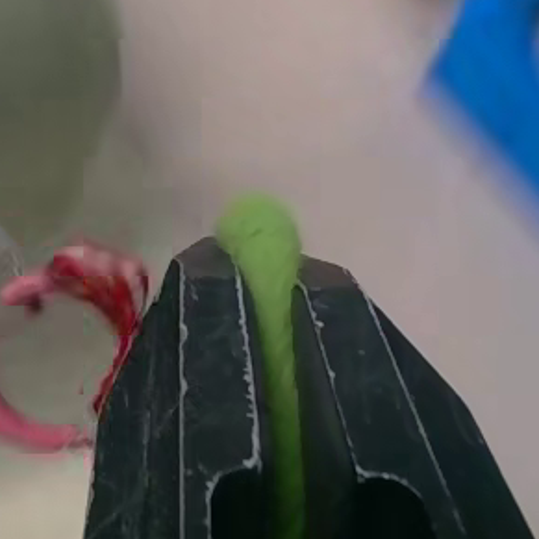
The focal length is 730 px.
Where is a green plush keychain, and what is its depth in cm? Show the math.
Location: (258, 260)
Endpoints: (251, 195), (306, 534)
Size in the image = √((306 - 251)² + (534 - 195)²) = 343 px
Real size ≈ 3.5 cm
Depth = focal length · real size / size in the image = 730 · 3.5 / 343 = 7.4 cm
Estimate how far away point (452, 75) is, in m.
0.366
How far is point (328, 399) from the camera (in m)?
0.065
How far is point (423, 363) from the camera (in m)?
0.068
